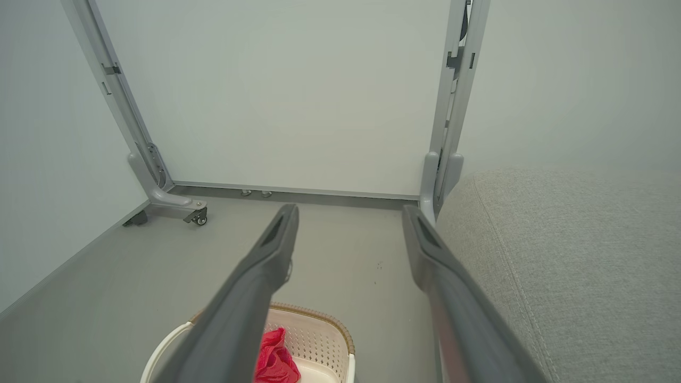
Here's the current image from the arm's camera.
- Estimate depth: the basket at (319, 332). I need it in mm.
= 462
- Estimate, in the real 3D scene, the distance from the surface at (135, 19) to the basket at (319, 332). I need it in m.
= 0.935
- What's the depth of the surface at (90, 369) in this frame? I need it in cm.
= 52.8
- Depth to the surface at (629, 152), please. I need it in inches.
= 26.2
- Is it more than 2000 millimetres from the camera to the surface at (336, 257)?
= Nope.
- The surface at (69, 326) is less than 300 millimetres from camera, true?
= Nope.
